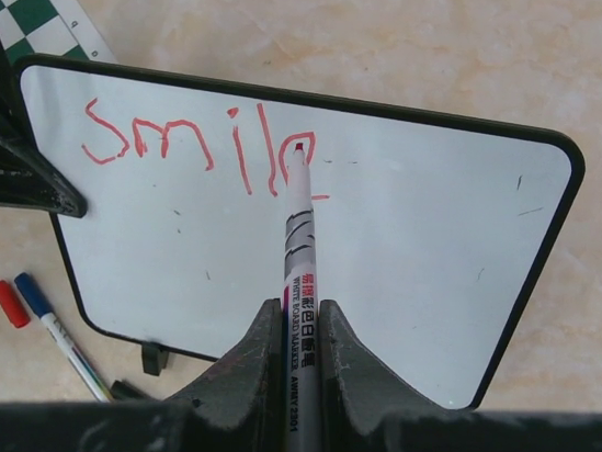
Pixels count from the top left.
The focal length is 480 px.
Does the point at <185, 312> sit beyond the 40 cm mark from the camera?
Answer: No.
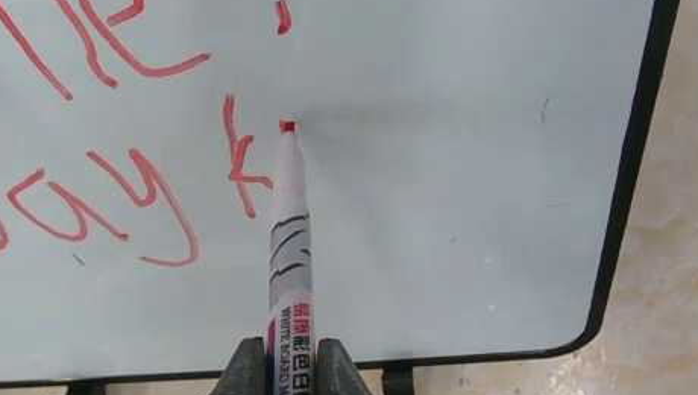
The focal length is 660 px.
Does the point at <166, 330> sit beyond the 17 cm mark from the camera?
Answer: Yes.
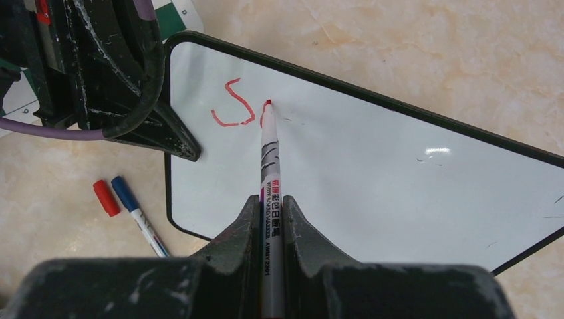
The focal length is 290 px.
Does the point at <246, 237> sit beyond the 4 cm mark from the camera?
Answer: Yes.
